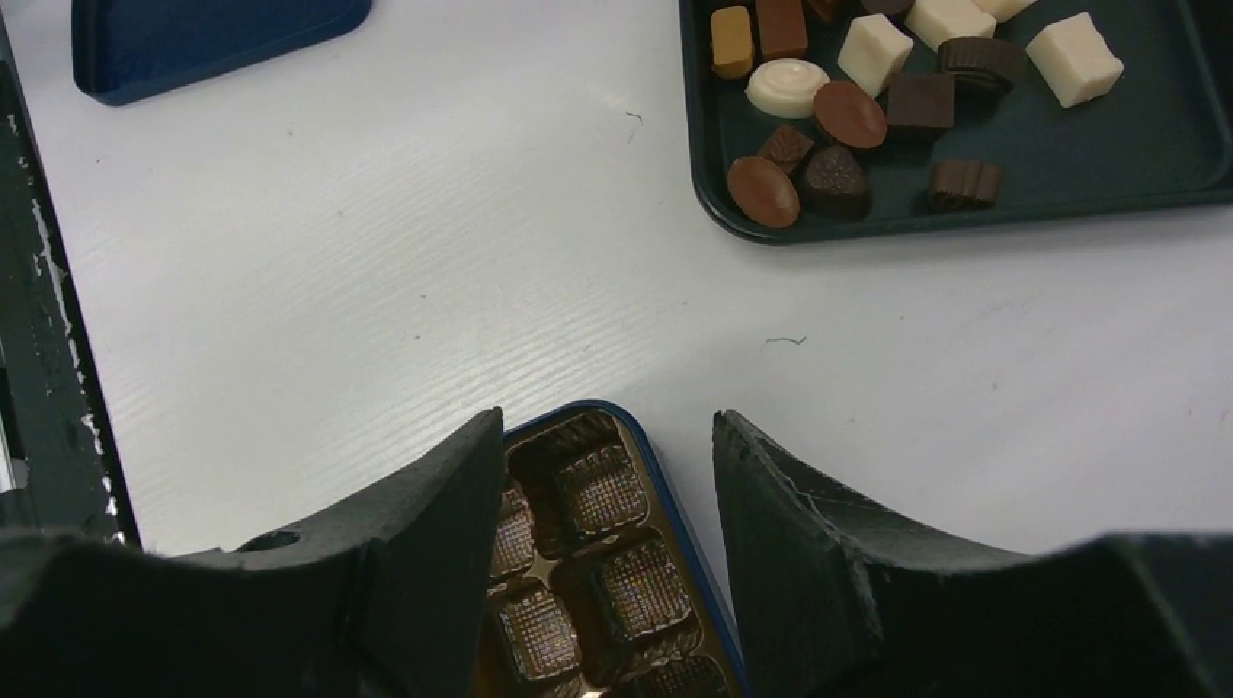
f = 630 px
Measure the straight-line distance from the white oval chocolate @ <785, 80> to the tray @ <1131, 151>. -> About 151 mm
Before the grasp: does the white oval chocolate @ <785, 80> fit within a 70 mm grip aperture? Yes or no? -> Yes
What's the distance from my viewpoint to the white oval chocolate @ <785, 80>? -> About 289 mm
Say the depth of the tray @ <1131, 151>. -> About 269 mm
